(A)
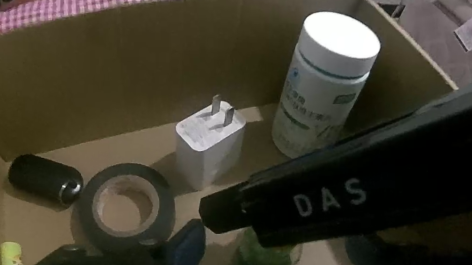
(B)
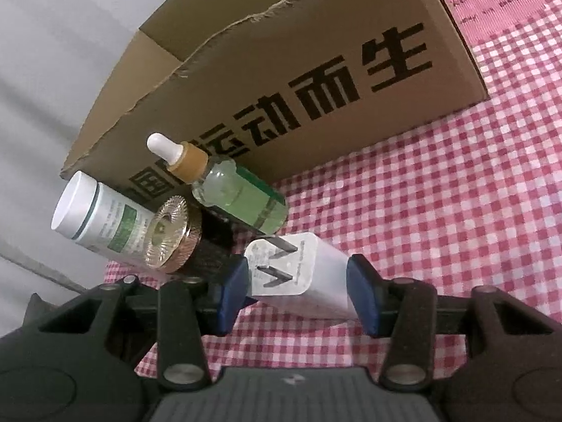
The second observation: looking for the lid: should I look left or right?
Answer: Left
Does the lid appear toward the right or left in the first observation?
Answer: Right
